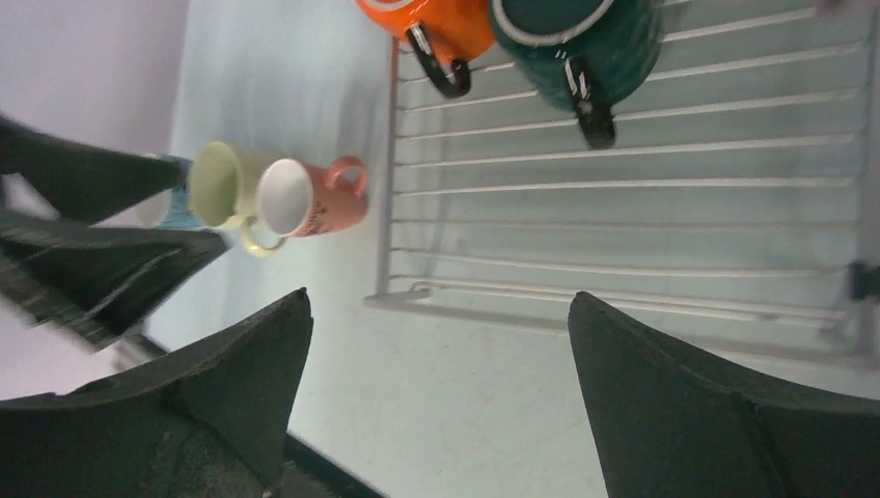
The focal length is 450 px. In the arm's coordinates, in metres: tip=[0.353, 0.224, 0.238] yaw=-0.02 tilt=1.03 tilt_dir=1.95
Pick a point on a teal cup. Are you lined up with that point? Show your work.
Teal cup: pixel (581, 42)
Going straight down, the gripper lands at: (598, 276)
Offset right in the picture ≈ 0.023 m (as if seen from straight overhead; perspective puts the point's pixel left of the landing spot)
Offset up in the picture ≈ 0.121 m
Picture right, in the arm's axes = (cos(yaw), sin(yaw)) = (cos(-0.02), sin(-0.02)) = (1.000, -0.020)
Picture up, in the arm's axes = (-sin(yaw), cos(yaw)) = (0.020, 1.000)
Move = offset right × picture right + offset up × picture up = 0.023 × (1.000, -0.020) + 0.121 × (0.020, 1.000) = (0.025, 0.121) m
New position = tip + move = (0.353, 0.224) + (0.025, 0.121) = (0.378, 0.345) m
Length of the move = √(0.025² + 0.121²) = 0.124 m
Lined up (within 0.02 m)? 0.124 ≥ 0.02, so no
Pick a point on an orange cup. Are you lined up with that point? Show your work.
Orange cup: pixel (446, 26)
Going straight down, the gripper lands at: (598, 276)
Offset right in the picture ≈ -0.073 m
Offset up in the picture ≈ 0.167 m
Picture right, in the arm's axes = (cos(yaw), sin(yaw)) = (cos(-0.02), sin(-0.02)) = (1.000, -0.020)
Picture up, in the arm's axes = (-sin(yaw), cos(yaw)) = (0.020, 1.000)
Move = offset right × picture right + offset up × picture up = -0.073 × (1.000, -0.020) + 0.167 × (0.020, 1.000) = (-0.070, 0.168) m
New position = tip + move = (0.353, 0.224) + (-0.070, 0.168) = (0.283, 0.392) m
Length of the move = √((-0.070)² + 0.168²) = 0.182 m
Lined up (within 0.02 m)? 0.182 ≥ 0.02, so no
